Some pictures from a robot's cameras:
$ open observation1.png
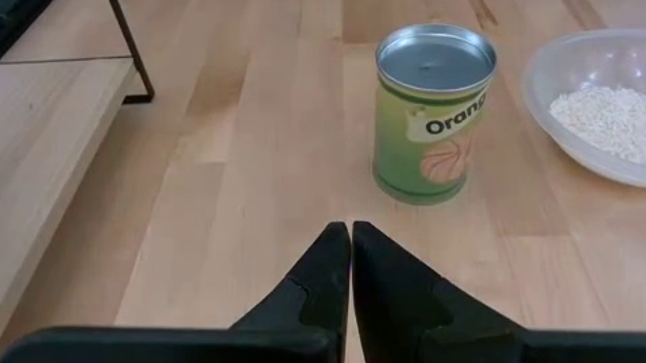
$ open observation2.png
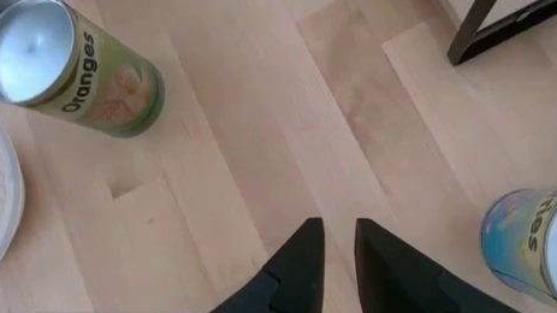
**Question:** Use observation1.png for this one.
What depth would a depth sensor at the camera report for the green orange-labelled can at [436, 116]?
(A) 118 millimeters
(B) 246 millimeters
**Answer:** (B)

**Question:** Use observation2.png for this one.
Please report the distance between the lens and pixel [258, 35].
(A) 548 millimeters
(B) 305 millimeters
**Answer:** (B)

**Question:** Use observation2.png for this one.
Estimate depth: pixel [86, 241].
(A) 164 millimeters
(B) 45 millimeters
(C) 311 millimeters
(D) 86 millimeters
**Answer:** (C)

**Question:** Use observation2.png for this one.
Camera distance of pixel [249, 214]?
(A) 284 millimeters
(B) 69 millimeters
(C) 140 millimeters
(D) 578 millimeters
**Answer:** (A)

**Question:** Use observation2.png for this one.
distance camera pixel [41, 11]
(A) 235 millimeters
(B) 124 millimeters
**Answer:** (A)

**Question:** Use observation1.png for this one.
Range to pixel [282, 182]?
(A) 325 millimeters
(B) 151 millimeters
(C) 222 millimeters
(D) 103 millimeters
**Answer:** (A)

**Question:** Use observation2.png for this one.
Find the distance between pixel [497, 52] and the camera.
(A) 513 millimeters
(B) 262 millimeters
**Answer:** (B)

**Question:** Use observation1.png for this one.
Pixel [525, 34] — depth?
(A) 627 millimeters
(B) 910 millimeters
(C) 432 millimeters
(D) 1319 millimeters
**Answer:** (C)

